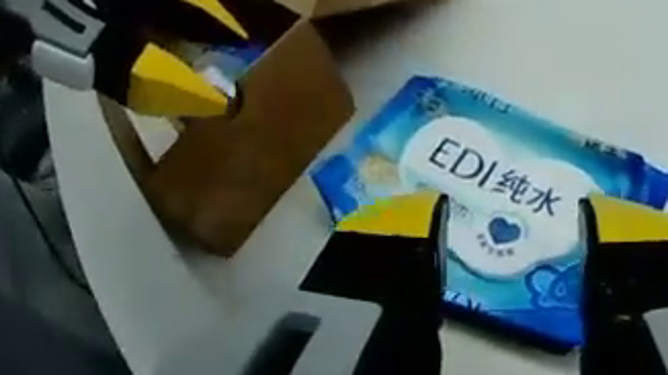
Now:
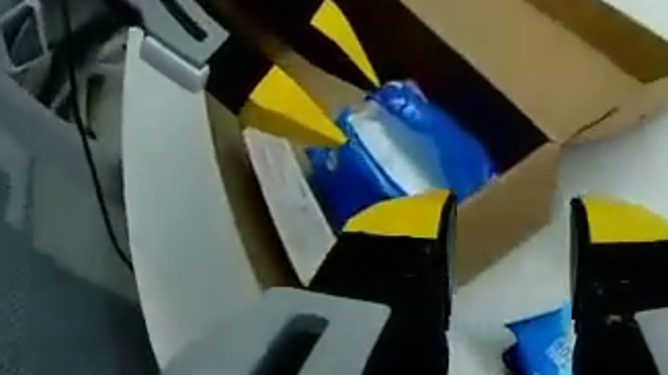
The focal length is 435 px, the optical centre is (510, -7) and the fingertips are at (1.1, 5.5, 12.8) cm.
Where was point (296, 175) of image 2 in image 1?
[175, 139]
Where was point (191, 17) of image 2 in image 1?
[70, 16]
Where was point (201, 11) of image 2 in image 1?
[79, 11]
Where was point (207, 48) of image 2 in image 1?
[88, 37]
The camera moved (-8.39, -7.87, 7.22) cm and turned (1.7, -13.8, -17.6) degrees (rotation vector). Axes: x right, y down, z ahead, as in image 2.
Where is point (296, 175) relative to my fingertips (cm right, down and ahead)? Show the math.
In image 1: (175, 139)
Lens distortion: too large to triangulate
Estimated depth ≈ 20.3 cm
Right of the camera ≈ -11.8 cm
Down from the camera ≈ 10.0 cm
Offset = (right, down, depth) - fingertips = (-11.8, 10.0, 20.3) - (1.1, 5.5, 12.8) = (-12.9, 4.5, 7.5) cm
Between the fingers? no
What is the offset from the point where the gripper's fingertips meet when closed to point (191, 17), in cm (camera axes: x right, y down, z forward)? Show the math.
In image 1: (70, 16)
Lens distortion: too large to triangulate
Estimated depth ≈ 14.2 cm
Right of the camera ≈ -13.0 cm
Down from the camera ≈ 1.0 cm
Offset = (right, down, depth) - fingertips = (-13.0, 1.0, 14.2) - (1.1, 5.5, 12.8) = (-14.1, -4.5, 1.4) cm
Between the fingers? no
